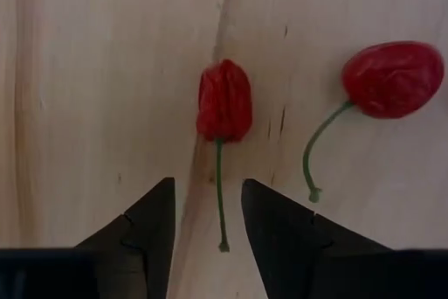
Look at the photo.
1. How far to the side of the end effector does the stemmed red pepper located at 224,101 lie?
right 0.5 cm
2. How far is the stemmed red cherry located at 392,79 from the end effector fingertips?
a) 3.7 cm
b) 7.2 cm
b)
